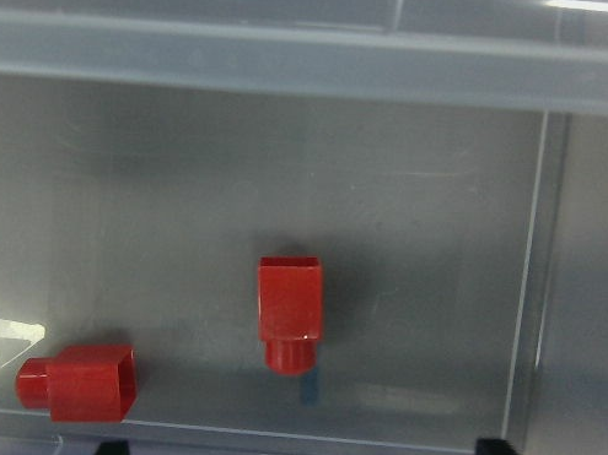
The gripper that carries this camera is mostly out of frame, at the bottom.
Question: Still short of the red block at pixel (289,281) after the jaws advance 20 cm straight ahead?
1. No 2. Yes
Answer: 1

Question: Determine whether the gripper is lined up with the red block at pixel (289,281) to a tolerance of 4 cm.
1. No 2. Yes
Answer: 2

